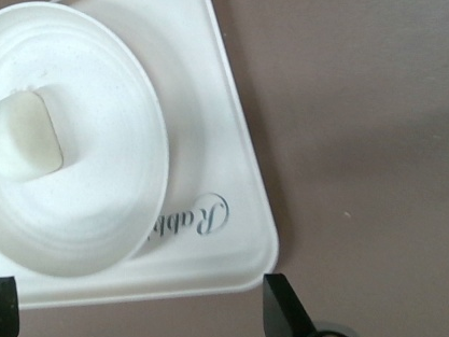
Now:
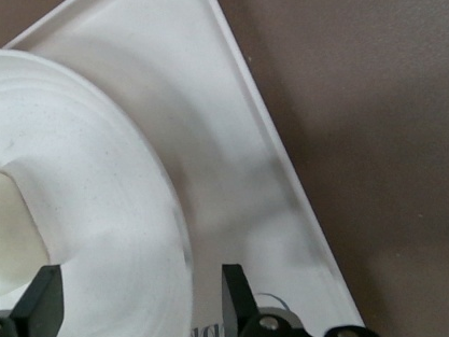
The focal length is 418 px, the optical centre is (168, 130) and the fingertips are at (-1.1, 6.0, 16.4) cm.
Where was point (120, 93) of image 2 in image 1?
[134, 45]
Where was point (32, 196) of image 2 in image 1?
[56, 113]
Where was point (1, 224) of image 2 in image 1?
[34, 129]
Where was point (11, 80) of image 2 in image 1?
[52, 26]
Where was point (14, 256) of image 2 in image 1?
[42, 152]
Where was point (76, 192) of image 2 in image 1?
[90, 113]
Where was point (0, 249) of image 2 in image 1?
[33, 145]
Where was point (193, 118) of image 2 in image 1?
[181, 70]
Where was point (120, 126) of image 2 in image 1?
[130, 68]
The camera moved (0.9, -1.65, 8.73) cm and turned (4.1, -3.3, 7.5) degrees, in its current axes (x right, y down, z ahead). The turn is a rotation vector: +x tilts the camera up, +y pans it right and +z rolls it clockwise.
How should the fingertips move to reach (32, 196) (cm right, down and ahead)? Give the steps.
In image 1: (56, 113)
Lens distortion: small
Corrected for the turn = (56, 113) rotated by (-4.1, 3.3, -7.5) degrees = (82, 156)
Disparity in x = 82 - 32 = 50 px
Pixels from centre = 82 - 168 = -86 px
Depth = (focal length × move right - pixels from centre × move ahead) / disparity = (418 × 0.9 - (-86) × 8.73) / 50 = (376.2 - (-750.78)) / 50 = 1126.98 / 50 = 22.5 cm
Right of the camera = (x - centre x) × depth / focal length = (32 - 168) × 22.5 / 418 = -7.3 cm
Down from the camera = (y - centre y) × depth / focal length = (196 - 130) × 22.5 / 418 = 3.6 cm
Offset = (right, down, depth) - fingertips = (-7.3, 3.6, 22.5) - (-1.1, 6.0, 16.4) = (-6.2, -2.4, 6.1) cm
Is that point where the fingertips would close? no
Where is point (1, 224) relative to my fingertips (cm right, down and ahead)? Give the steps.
In image 1: (34, 129)
Lens distortion: small
Corrected for the turn = (34, 129) rotated by (-4.1, 3.3, -7.5) degrees = (63, 174)
Disparity in x = 63 - 1 = 62 px
Pixels from centre = 63 - 168 = -105 px
Depth = (focal length × move right - pixels from centre × move ahead) / disparity = (418 × 0.9 - (-105) × 8.73) / 62 = (376.2 - (-916.65)) / 62 = 1292.85 / 62 = 20.9 cm
Right of the camera = (x - centre x) × depth / focal length = (1 - 168) × 20.9 / 418 = -8.3 cm
Down from the camera = (y - centre y) × depth / focal length = (224 - 130) × 20.9 / 418 = 4.7 cm
Offset = (right, down, depth) - fingertips = (-8.3, 4.7, 20.9) - (-1.1, 6.0, 16.4) = (-7.2, -1.3, 4.5) cm
Is that point where the fingertips would close? no
